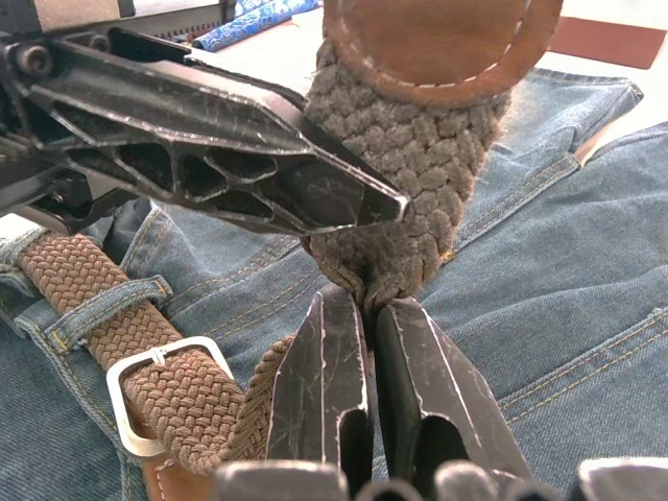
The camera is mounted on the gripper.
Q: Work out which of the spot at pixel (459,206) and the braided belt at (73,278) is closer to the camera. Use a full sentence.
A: Checking the spot at pixel (459,206) against the braided belt at (73,278), the one with less depth is the spot at pixel (459,206).
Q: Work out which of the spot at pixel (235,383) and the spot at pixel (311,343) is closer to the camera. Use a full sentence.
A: Checking the spot at pixel (235,383) against the spot at pixel (311,343), the one with less depth is the spot at pixel (311,343).
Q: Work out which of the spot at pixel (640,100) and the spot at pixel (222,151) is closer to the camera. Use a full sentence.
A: Checking the spot at pixel (640,100) against the spot at pixel (222,151), the one with less depth is the spot at pixel (222,151).
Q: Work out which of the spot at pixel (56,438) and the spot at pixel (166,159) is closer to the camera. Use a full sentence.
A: Checking the spot at pixel (56,438) against the spot at pixel (166,159), the one with less depth is the spot at pixel (166,159).
